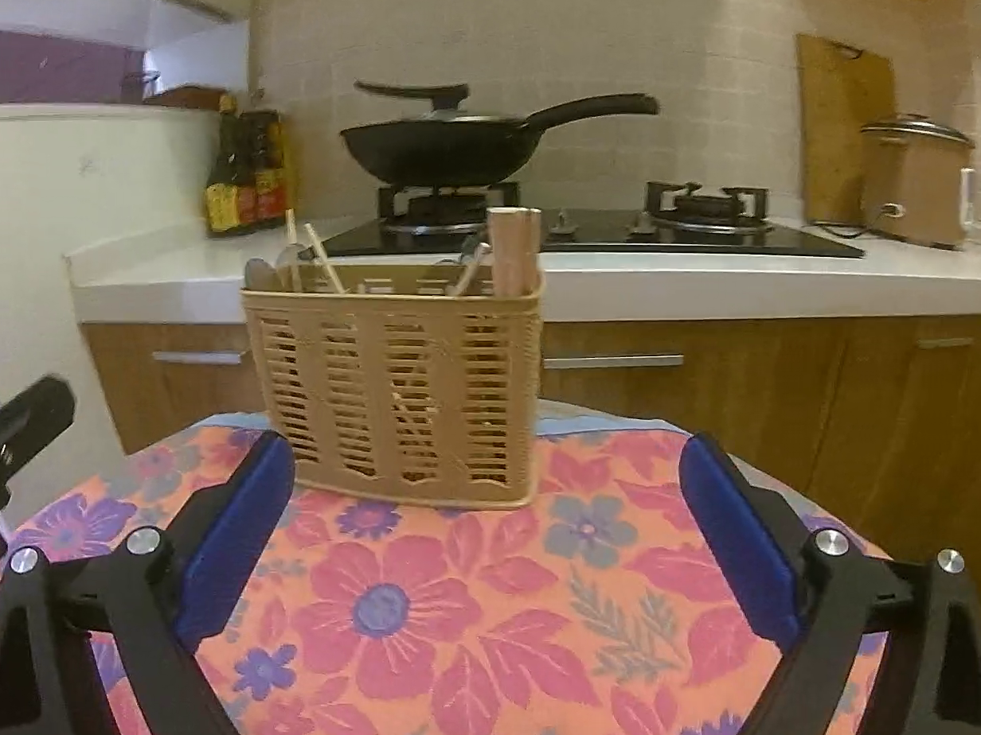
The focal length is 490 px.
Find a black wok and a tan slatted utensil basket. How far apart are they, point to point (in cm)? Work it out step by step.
Black wok: pixel (446, 148), depth ≈ 62.8 cm
Tan slatted utensil basket: pixel (402, 392), depth ≈ 28.3 cm
Difference across the image ≈ 26.4 cm
Depth difference = 62.8 − 28.3 = 34.5 cm
Distance = √(difference across the image² + depth difference²) = √(26.4² + 34.5²) = 43.4 cm
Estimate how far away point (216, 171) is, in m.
0.796
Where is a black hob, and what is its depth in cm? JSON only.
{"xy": [681, 241], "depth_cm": 57.1}
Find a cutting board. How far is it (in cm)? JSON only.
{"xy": [849, 87], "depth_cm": 86.0}
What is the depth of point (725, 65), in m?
0.907
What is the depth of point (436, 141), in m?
0.617
